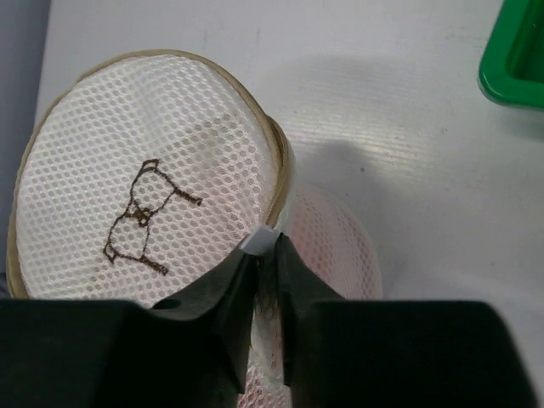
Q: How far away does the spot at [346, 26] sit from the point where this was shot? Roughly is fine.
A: I'd estimate 0.27 m.
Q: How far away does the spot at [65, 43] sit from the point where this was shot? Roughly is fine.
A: I'd estimate 0.46 m.
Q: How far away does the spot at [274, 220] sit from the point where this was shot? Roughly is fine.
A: I'd estimate 0.14 m.
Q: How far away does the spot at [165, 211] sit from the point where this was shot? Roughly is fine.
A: I'd estimate 0.16 m.
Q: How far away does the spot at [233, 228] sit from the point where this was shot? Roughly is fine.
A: I'd estimate 0.15 m.
